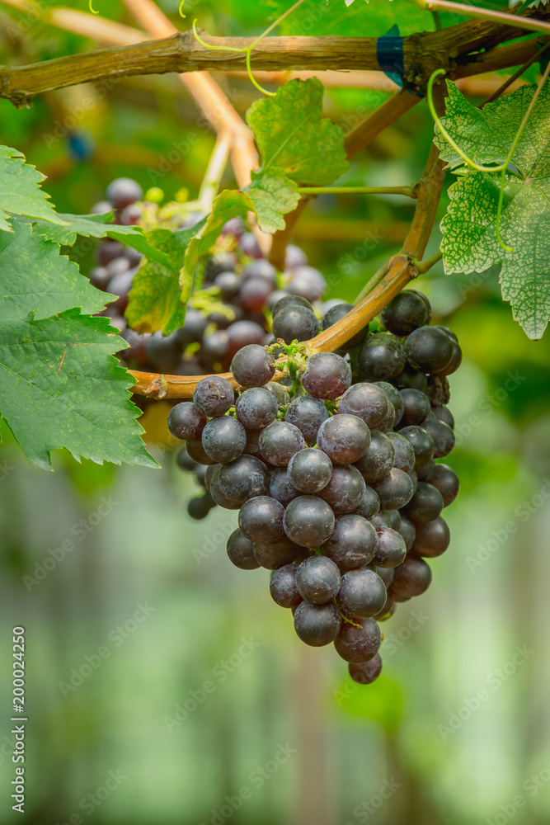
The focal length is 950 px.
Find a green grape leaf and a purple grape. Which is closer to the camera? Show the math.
Green grape leaf: pixel (101, 232), depth ≈ 37.0 cm
Purple grape: pixel (351, 542), depth ≈ 32.1 cm
Compare the depths: 32.1 < 37.0
Closer to the camera: purple grape
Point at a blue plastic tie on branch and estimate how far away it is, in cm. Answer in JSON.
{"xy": [392, 56], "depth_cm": 37.2}
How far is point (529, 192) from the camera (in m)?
0.36
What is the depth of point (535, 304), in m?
0.35
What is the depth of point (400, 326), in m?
0.37
